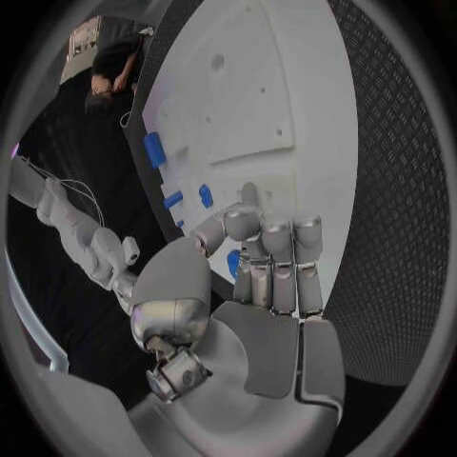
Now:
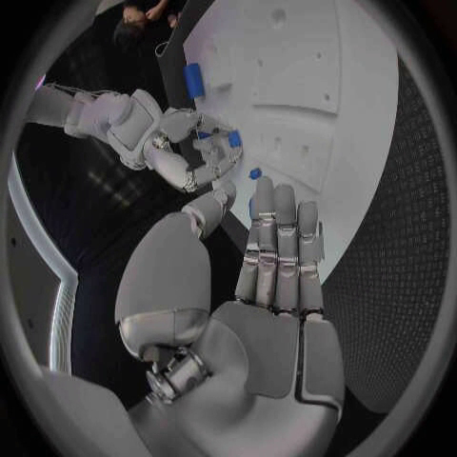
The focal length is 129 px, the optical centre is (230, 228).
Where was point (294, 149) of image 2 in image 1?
[258, 198]
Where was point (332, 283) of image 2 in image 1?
[331, 308]
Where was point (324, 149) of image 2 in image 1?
[287, 186]
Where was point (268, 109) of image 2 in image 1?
[224, 164]
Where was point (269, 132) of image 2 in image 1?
[230, 188]
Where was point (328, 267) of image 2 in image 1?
[322, 296]
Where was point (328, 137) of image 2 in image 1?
[289, 173]
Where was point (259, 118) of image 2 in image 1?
[218, 176]
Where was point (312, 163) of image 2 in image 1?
[279, 205]
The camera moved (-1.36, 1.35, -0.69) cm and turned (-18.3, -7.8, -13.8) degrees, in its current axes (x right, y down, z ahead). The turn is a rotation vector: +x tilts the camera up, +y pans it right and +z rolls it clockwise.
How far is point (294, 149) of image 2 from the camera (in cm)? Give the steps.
Match in image 1: (258, 198)
Lens distortion: too large to triangulate
Depth ~ 11.9 cm
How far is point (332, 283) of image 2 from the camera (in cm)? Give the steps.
Match in image 1: (331, 308)
Lens distortion: too large to triangulate
Depth ~ 15.0 cm
